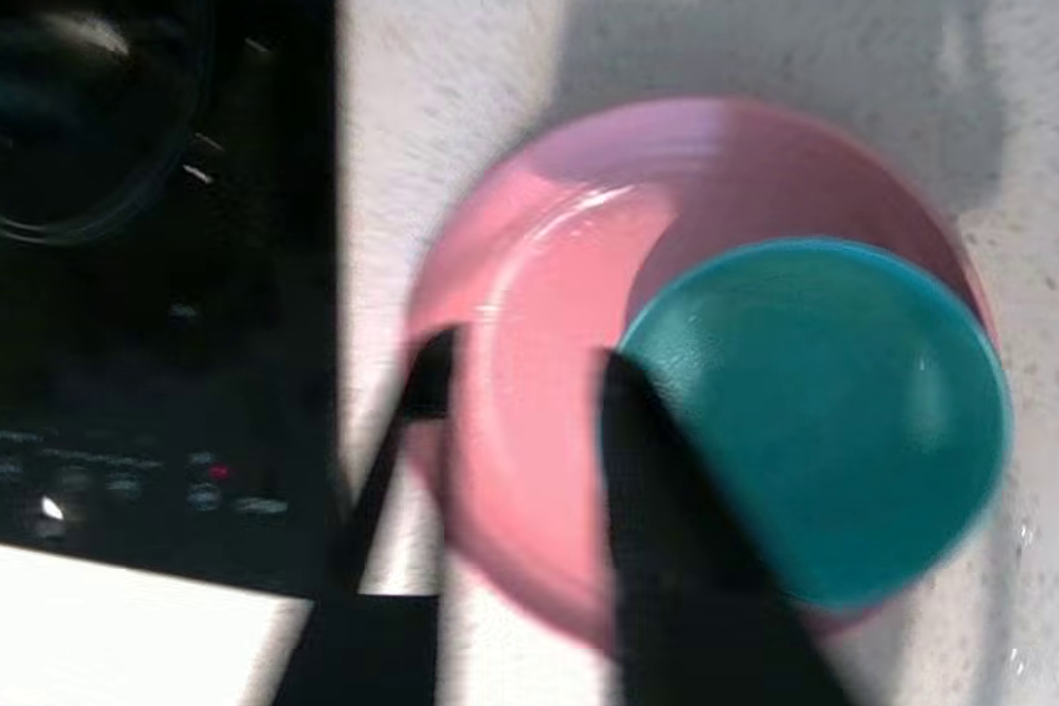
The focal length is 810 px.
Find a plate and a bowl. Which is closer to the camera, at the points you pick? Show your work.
Plate: at (544, 257), depth ≈ 29.8 cm
Bowl: at (819, 416), depth ≈ 26.0 cm
Compare the depths: 26.0 < 29.8
Closer to the camera: bowl
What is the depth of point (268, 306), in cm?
34.5
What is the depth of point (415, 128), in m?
0.304
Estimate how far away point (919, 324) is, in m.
0.235
